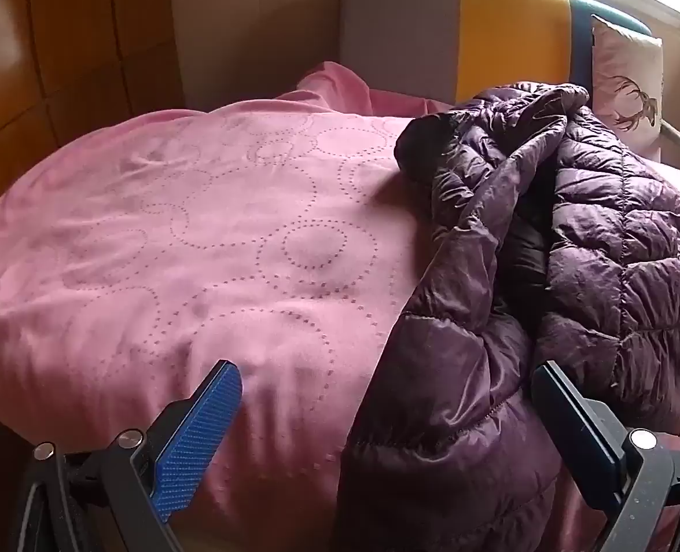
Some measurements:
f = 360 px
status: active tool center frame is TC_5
Question: Compare the spot at (564, 63) with the spot at (555, 261): which one is closer to the camera? Format: JSON
Answer: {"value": "spot at (555, 261)"}

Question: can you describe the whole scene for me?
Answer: a bed is covered with a pink spread that has dotted circle patterns, and a shiny dark purple quilted jacket is draped over its right side. behind it there's a grey, yellow and blue panel and a pale cushion with a deer on it, with brown wood on the left. two gripper fingers with blue pads poke in from the bottom.

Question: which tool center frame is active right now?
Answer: TC_5

Question: Report the depth value at the dark purple quilted puffer jacket at (550, 250). Answer in mm. Format: JSON
Answer: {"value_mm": 191}

Question: How much further from the lens than the pink bedspread at (186, 250) is the spot at (225, 205) (mm)? Format: JSON
Answer: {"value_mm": 50}

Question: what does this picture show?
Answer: a gripper's two blue-padded jaws in front of a bed with a pink cover and a dark purple puffer jacket lying on it.

